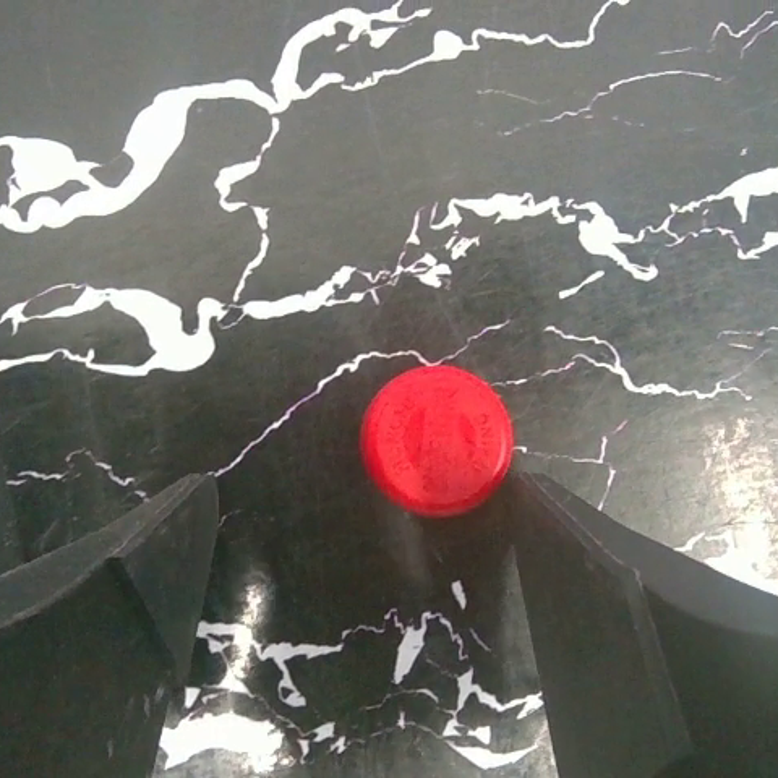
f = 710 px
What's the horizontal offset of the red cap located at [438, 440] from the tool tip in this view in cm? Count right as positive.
1.5

